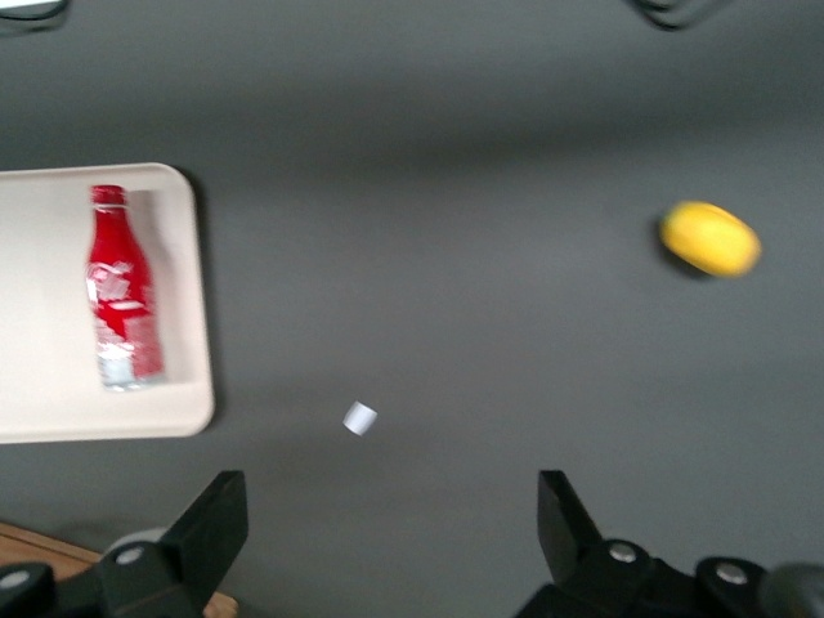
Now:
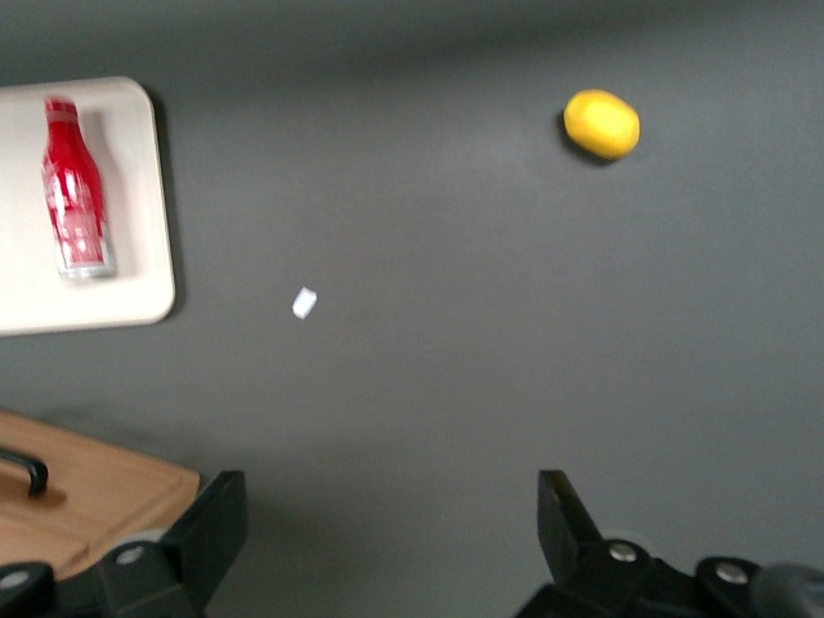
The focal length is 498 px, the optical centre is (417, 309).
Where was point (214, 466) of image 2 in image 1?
[252, 590]
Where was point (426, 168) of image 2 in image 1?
[503, 274]
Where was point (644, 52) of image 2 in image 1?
[755, 153]
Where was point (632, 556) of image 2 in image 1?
on the gripper
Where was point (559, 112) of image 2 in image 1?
[657, 220]
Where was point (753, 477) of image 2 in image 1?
out of view
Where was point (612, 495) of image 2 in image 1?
out of view
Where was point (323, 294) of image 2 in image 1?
[379, 409]
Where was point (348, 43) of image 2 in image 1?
[420, 129]
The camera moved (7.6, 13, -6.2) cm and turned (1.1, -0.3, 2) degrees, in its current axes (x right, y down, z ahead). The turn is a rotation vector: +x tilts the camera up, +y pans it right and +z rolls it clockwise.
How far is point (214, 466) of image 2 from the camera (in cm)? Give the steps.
In image 1: (252, 590)
Lens distortion: small
Corrected for the turn = (252, 590) rotated by (-1.1, 0.3, -2) degrees = (263, 608)
Shift in y = 608 - 466 = 142 px
Pixels from centre = 608 - 309 = 299 px
Depth = (focal length * move down - pixels from centre * move ahead) / shift = (498 * 13 - 299 * (-6.2)) / 142 = (6474 - (-1853.8)) / 142 = 8327.8 / 142 = 58.6 cm
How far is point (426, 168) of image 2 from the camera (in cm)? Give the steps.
In image 1: (503, 274)
Lens distortion: small
Corrected for the turn = (503, 274) rotated by (-1.1, 0.3, -2) degrees = (504, 281)
Shift in y = 281 - 168 = 113 px
Pixels from centre = 281 - 309 = -28 px
Depth = (focal length * move down - pixels from centre * move ahead) / shift = (498 * 13 - (-28) * (-6.2)) / 113 = (6474 - 173.6) / 113 = 6300.4 / 113 = 55.8 cm
